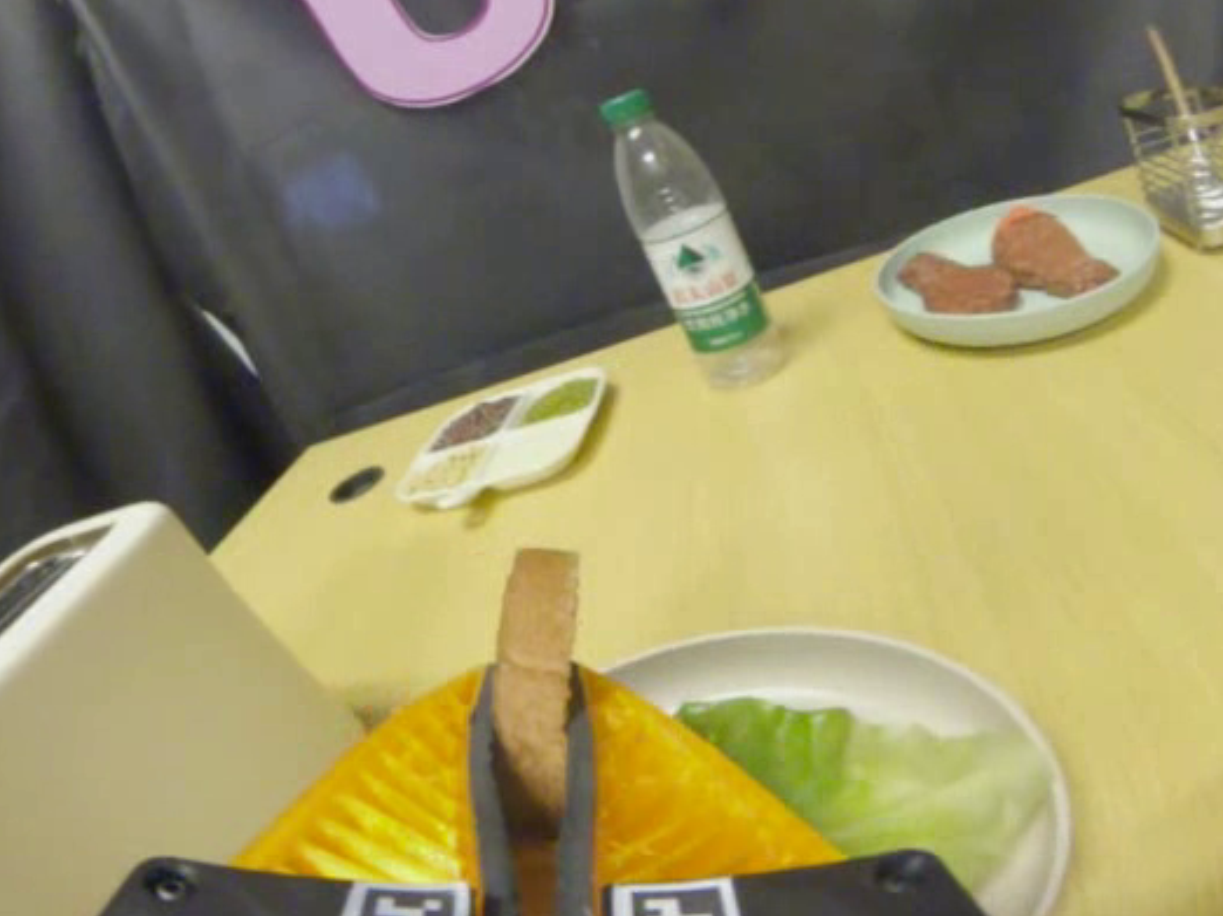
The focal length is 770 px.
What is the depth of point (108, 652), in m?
0.206
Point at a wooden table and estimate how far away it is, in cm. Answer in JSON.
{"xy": [1132, 493], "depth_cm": 26.6}
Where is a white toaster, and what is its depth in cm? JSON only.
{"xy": [55, 725], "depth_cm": 17.6}
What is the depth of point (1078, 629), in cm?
21.8
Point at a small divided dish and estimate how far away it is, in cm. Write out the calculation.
Pixel: (504, 436)
Edge pixels: (407, 478), (603, 407)
Apparent size = √((603 − 407)² + (478 − 407)²) = 208 px
Real size ≈ 16.5 cm
Depth = focal length × real size / apparent size = 770 × 16.5 / 208 = 61.1 cm
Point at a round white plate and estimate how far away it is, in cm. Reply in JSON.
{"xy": [807, 657], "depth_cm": 24.5}
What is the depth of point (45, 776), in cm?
16.3
